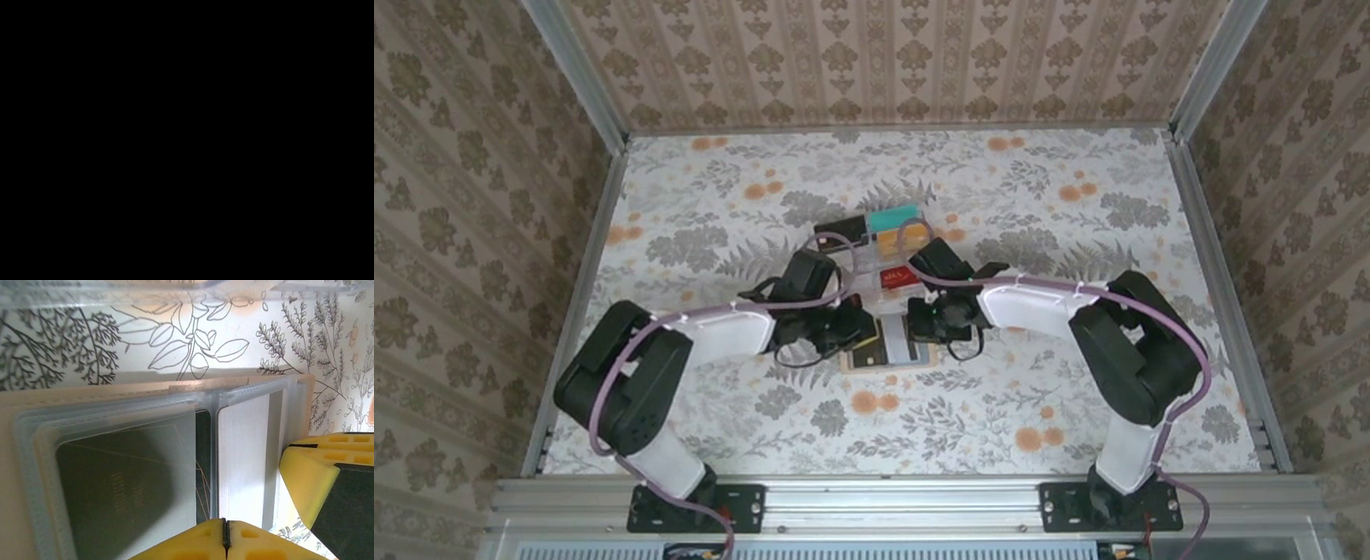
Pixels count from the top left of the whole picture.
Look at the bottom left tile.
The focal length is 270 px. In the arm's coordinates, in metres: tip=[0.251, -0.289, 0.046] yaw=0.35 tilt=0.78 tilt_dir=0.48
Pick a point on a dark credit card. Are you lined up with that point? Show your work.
Dark credit card: at (116, 490)
Going straight down, the gripper lands at: (182, 503)
Gap right in the picture ≈ -0.025 m
Gap up in the picture ≈ 0.017 m
Picture right, in the arm's axes = (cos(yaw), sin(yaw)) = (cos(0.35), sin(0.35)) = (0.939, 0.343)
Picture up, in the arm's axes = (-sin(yaw), cos(yaw)) = (-0.343, 0.939)
Move = gap right × picture right + gap up × picture up = -0.025 × (0.939, 0.343) + 0.017 × (-0.343, 0.939) = (-0.029, 0.007) m
Goal = tip + move = (0.251, -0.289) + (-0.029, 0.007) = (0.222, -0.282) m
Length of the move = √((-0.029)² + 0.007²) = 0.030 m
Lined up (within 0.02 m)? 0.030 ≥ 0.02, so no
